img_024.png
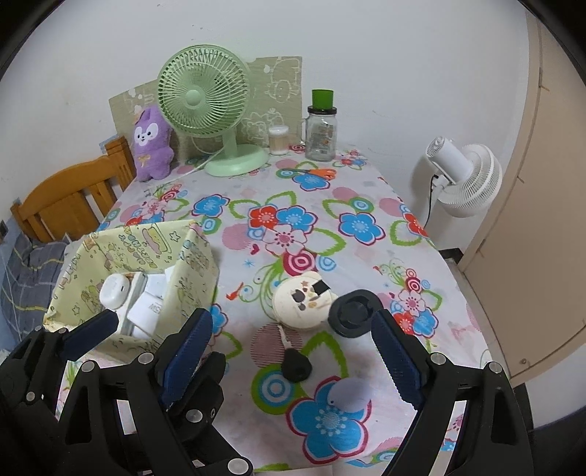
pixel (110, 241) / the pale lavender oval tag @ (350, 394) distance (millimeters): 354
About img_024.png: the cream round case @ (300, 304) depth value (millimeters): 262
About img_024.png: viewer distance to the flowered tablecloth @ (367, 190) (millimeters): 446
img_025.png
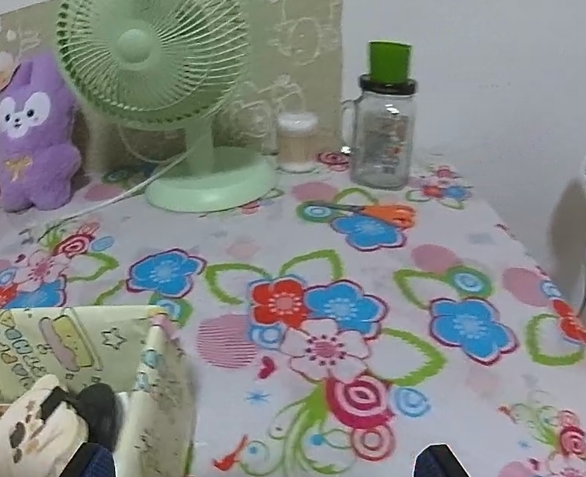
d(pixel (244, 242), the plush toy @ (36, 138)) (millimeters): 325
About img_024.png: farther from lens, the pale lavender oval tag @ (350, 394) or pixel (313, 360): pixel (313, 360)
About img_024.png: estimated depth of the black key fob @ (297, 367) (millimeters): 214
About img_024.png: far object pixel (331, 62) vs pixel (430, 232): pixel (430, 232)
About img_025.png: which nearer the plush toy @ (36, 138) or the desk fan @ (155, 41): desk fan
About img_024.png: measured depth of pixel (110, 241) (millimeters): 243
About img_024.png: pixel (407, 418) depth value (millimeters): 164
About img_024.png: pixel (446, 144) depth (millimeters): 503
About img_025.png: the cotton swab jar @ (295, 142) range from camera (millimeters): 619
